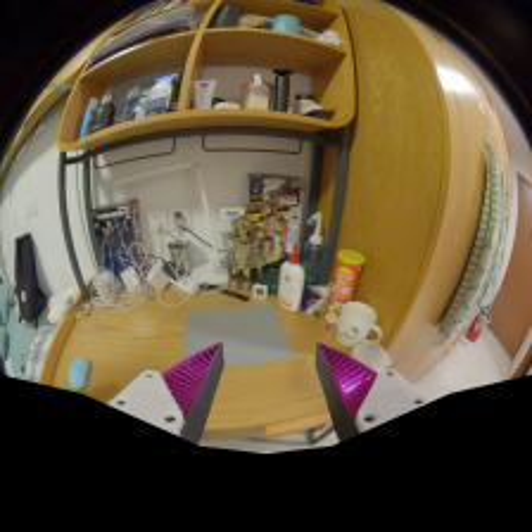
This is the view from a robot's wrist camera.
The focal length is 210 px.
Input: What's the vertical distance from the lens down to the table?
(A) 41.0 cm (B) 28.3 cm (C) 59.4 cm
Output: (A) 41.0 cm
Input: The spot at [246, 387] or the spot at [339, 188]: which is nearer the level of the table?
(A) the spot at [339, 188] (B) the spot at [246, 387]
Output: (B) the spot at [246, 387]
